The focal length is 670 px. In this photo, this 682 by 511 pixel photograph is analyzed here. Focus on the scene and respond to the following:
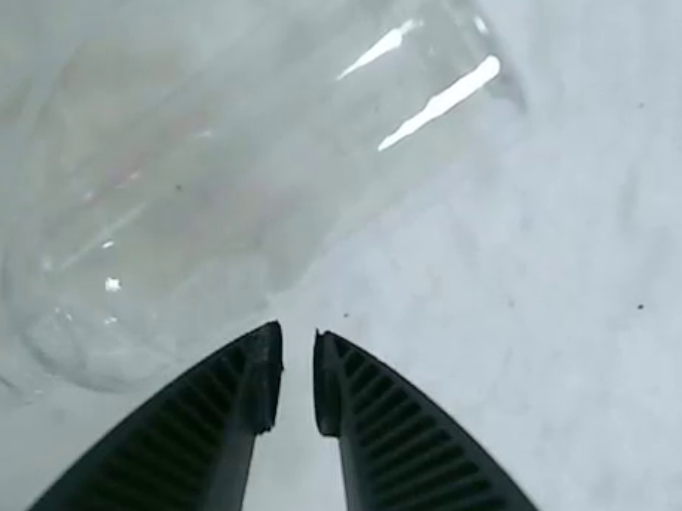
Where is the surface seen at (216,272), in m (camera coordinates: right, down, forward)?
(-0.028, 0.004, 0.149)

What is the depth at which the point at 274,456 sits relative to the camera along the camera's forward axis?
0.164 m

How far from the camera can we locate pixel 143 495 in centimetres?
9.0

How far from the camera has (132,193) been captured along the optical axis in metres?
0.144

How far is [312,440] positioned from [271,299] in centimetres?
3.8

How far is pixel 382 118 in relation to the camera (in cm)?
13.9

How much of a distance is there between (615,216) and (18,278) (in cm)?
13.1

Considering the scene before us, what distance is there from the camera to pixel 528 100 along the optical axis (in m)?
0.138

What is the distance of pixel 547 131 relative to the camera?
0.460 feet

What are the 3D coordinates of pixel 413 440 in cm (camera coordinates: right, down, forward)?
(1.2, 2.9, 10.5)

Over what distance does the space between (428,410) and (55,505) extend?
5.9 cm

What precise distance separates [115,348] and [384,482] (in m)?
0.082

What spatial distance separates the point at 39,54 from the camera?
0.446 ft

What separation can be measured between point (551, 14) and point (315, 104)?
0.050 metres

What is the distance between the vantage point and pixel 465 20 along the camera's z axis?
0.135 metres

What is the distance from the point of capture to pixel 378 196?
14.4cm

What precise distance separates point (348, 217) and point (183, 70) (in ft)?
0.148

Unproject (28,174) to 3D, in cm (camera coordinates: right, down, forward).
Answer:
(-6.6, -1.7, 14.3)
